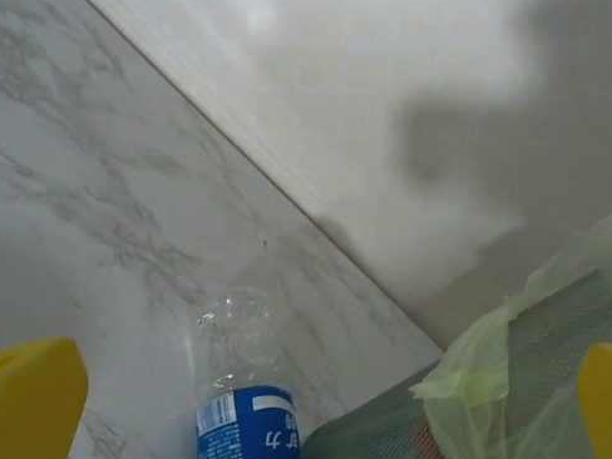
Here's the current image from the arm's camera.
What distance separates the blue-label bottle @ (246, 416) from the camera?

I'd say 298 mm.

So how far away from us is the point at (425, 152) in this picture?

The point at (425, 152) sits about 510 mm away.

What's the length of the vector from the point at (425, 152) to the blue-label bottle @ (246, 416)?

I get 329 mm.

Q: distance between the point at (406, 138) and the point at (437, 217)?

It's about 100 mm.

